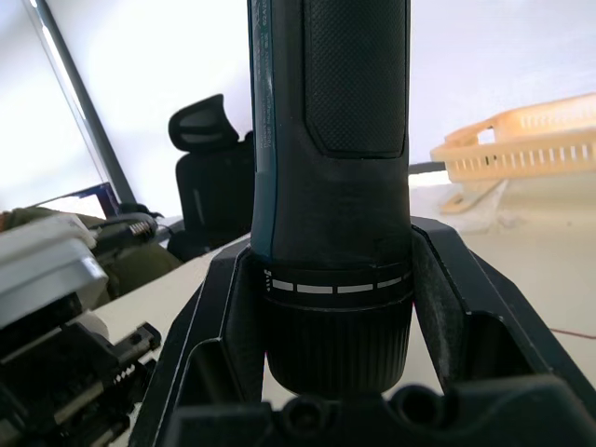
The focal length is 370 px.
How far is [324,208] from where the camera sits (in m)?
0.072

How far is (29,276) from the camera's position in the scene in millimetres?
101

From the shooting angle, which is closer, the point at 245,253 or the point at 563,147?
the point at 245,253

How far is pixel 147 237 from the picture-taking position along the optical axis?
14.7cm

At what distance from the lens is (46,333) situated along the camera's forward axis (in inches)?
5.09

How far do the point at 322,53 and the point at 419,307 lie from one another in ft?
0.191

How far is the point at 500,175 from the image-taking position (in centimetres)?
45.5

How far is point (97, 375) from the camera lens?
0.132 meters

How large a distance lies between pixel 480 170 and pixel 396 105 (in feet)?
1.492

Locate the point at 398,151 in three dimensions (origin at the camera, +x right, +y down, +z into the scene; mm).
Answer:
(20, -14, 74)

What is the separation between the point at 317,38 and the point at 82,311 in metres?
0.130

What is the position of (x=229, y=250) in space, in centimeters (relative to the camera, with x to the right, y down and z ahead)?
(-1.7, 0.7, 8.8)

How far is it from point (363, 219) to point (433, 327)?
0.084 feet

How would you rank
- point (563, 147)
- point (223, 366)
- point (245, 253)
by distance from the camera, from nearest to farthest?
point (223, 366), point (245, 253), point (563, 147)

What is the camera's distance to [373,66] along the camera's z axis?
2.71 inches

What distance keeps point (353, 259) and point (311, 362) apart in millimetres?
26

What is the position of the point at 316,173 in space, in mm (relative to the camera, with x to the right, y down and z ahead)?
(3, -9, 71)

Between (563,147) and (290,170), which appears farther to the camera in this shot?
(563,147)

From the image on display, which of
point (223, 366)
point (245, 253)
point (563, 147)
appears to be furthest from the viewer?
point (563, 147)

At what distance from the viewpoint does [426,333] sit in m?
0.079

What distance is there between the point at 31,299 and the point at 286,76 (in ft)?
0.306

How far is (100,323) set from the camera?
14.7cm
